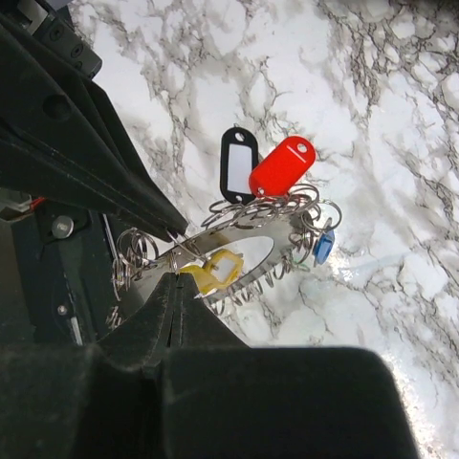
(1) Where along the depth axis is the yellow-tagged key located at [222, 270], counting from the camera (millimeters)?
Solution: approx. 197 mm
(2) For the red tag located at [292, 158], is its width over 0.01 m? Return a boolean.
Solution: true
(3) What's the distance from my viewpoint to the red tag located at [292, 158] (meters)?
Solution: approx. 0.213 m
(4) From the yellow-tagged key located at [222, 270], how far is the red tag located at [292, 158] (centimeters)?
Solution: approx. 7.6 cm
